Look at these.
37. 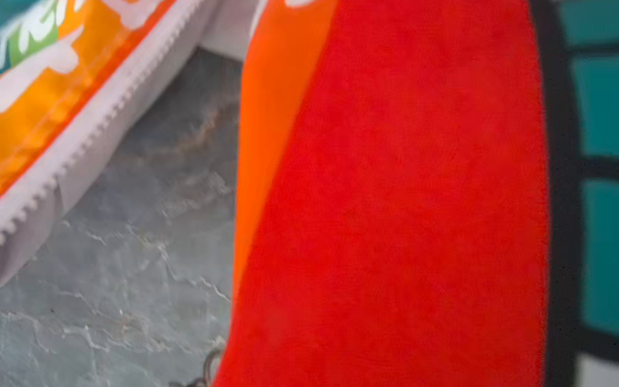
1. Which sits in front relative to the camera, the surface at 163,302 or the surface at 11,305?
The surface at 163,302
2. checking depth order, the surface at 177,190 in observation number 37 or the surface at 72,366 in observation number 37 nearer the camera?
The surface at 177,190 in observation number 37
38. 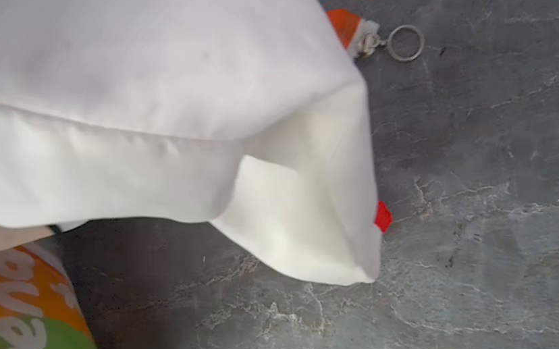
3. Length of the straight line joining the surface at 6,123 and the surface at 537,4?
About 264mm
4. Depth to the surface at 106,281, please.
About 321mm
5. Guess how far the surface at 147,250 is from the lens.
About 313mm
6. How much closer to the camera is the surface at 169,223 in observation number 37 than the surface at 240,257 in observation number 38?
64mm
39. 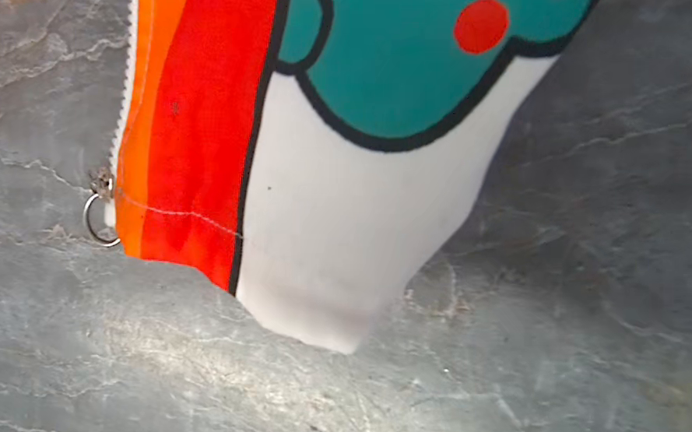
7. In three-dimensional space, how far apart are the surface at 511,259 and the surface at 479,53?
About 78mm
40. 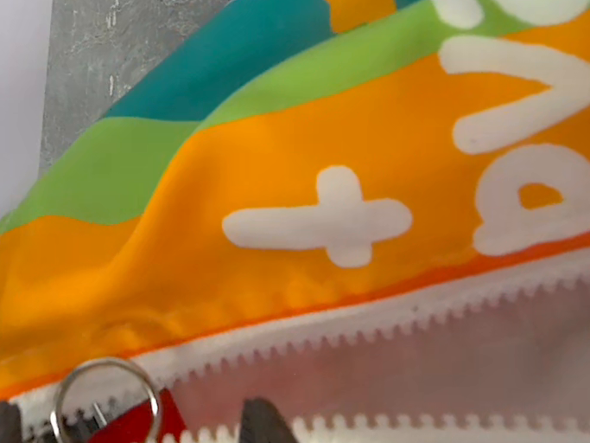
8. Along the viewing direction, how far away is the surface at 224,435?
About 116mm
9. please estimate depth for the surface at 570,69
About 132mm
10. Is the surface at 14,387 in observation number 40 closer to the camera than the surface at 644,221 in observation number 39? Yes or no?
Yes
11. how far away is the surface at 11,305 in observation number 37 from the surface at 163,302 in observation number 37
About 156mm
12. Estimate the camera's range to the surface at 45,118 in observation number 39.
About 199mm
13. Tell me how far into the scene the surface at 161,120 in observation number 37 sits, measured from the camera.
About 230mm
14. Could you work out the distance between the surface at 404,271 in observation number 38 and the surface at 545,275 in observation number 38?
About 73mm
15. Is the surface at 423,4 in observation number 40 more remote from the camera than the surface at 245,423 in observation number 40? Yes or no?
Yes
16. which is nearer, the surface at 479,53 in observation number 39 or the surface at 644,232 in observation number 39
The surface at 479,53 in observation number 39
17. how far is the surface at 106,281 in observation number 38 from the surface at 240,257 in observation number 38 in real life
About 102mm
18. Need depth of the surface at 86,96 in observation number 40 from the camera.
About 456mm
